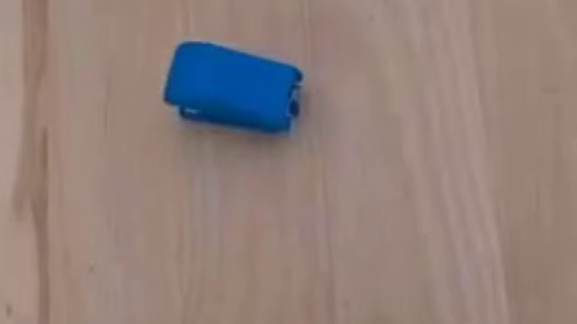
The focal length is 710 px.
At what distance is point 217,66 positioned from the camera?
0.674ft

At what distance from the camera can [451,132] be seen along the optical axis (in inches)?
8.12

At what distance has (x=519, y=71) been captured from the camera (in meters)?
0.207

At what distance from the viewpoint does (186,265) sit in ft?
0.696

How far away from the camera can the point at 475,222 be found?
0.647 feet

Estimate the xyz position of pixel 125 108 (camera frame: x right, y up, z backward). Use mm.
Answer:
(-54, 17, -234)

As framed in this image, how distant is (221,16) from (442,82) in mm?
74

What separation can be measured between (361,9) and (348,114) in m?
0.034

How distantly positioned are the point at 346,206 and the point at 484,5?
0.070 m

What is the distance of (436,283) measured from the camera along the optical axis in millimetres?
194

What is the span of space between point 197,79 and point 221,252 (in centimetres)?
5.1

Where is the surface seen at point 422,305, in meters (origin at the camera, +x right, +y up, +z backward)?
(0.036, -0.040, -0.193)

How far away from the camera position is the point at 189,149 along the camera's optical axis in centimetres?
22.4

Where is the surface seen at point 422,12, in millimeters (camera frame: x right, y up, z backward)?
(39, 43, -219)

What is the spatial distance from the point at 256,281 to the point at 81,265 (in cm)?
5.9

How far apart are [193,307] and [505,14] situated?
12.4 centimetres

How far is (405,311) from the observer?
19.4 centimetres

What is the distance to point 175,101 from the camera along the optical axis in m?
0.207
